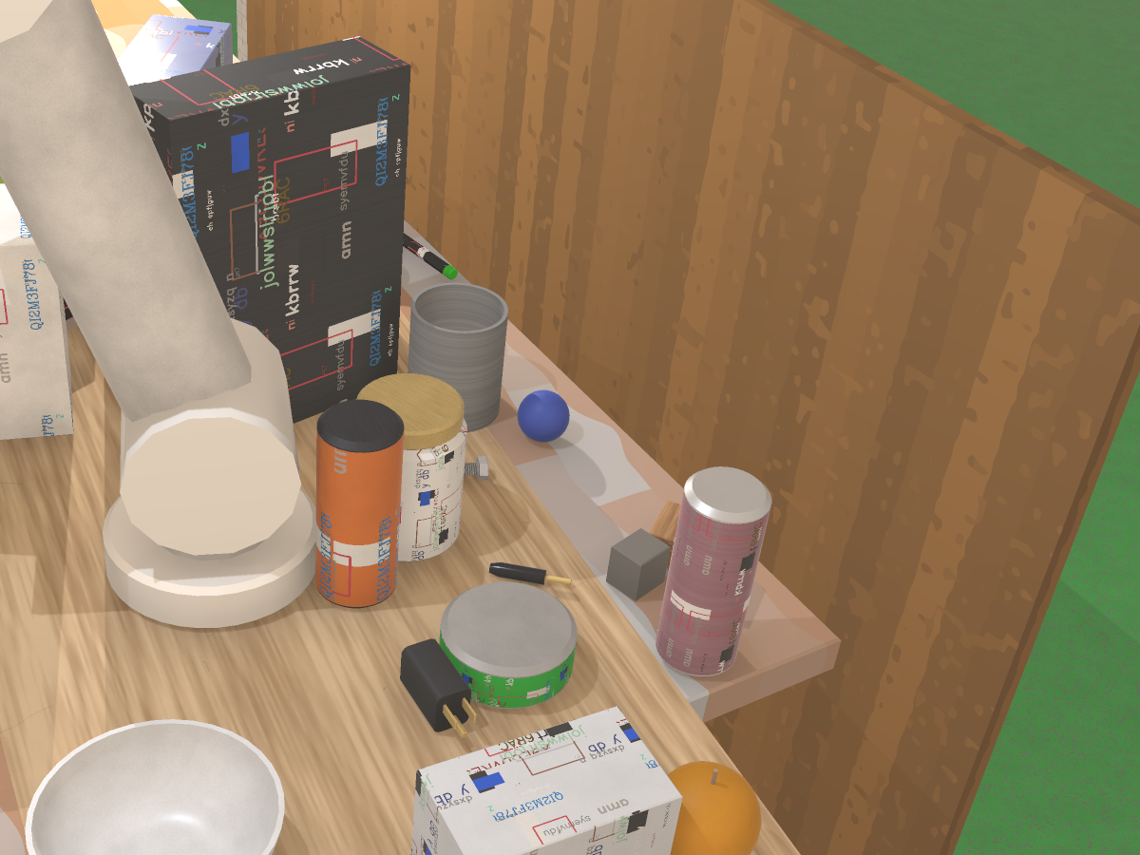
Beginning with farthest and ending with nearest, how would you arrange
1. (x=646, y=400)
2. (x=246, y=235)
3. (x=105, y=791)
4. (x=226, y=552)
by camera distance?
(x=646, y=400), (x=246, y=235), (x=226, y=552), (x=105, y=791)

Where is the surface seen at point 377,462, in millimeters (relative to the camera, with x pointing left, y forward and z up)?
(116, 904, -21)

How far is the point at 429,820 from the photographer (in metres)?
0.77

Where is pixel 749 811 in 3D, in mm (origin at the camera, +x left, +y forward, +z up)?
(-96, 806, -207)

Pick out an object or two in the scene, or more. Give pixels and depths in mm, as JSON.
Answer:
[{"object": "plug", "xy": [524, 574], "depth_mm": 1006}, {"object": "ball", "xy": [543, 416], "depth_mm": 1119}]

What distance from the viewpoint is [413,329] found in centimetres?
111.2

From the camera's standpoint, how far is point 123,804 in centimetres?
81.3

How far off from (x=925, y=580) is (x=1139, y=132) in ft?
11.42

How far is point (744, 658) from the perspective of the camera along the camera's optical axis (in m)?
0.97

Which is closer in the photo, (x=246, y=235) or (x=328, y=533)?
(x=328, y=533)

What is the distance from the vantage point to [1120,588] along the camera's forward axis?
2.57 meters

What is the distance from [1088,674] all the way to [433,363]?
1.64 metres

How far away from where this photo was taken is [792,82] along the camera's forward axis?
119.3 cm

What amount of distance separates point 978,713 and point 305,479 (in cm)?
55.8

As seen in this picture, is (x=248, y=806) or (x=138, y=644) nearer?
(x=248, y=806)

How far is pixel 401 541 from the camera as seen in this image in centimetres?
99.7

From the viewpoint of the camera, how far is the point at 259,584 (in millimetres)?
936

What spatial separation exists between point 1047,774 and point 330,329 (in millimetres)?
1517
